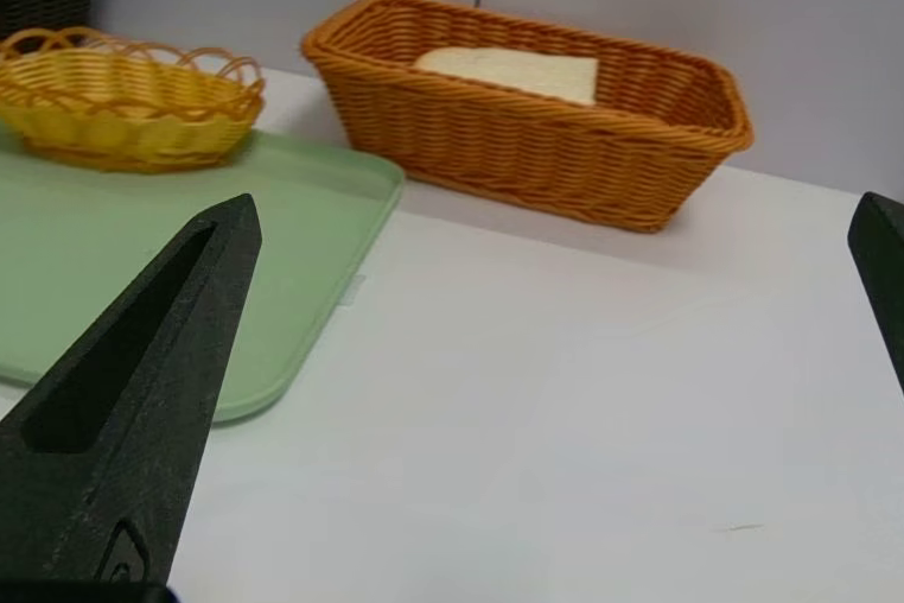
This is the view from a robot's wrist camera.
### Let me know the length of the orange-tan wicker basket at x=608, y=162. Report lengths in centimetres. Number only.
25.3

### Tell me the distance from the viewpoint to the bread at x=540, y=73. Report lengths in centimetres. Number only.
56.7

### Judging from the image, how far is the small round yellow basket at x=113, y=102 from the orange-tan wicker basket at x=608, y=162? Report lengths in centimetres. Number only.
31.6

